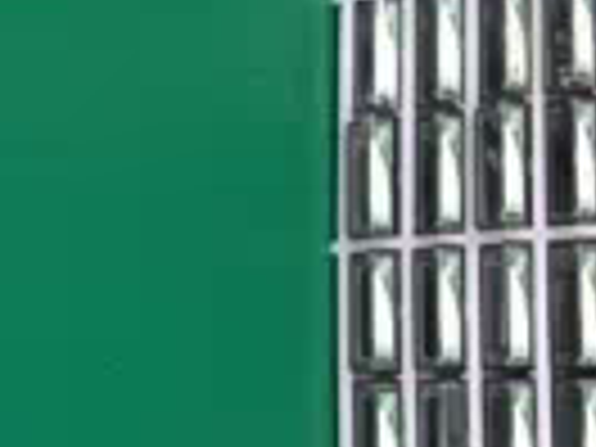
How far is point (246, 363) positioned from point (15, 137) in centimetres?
17.7

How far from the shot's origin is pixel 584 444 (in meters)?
0.517

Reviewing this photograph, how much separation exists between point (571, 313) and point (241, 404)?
18.7 centimetres

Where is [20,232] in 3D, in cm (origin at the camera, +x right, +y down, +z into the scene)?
(-10.5, 0.5, 41.9)

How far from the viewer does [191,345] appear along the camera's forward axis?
1.643 ft

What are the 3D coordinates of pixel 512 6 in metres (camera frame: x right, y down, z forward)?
(0.127, -0.129, 0.577)

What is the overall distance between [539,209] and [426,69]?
11.4 cm

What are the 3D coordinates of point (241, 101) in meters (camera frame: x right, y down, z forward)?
(-0.027, -0.065, 0.555)

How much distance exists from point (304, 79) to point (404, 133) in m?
0.067

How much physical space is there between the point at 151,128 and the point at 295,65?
0.140 meters

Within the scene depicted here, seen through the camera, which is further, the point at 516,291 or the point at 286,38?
the point at 286,38

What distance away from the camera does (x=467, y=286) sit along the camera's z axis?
1.858ft

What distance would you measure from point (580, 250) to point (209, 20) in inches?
9.16

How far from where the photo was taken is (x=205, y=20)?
0.534 metres

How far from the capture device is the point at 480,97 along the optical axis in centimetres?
57.9

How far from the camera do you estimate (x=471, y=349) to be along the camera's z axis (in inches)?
21.94

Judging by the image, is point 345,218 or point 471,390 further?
point 345,218

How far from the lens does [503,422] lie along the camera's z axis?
54.2cm

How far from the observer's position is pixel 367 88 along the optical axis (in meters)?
0.618

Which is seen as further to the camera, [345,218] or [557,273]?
[345,218]

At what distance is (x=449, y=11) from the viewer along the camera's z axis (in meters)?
0.599
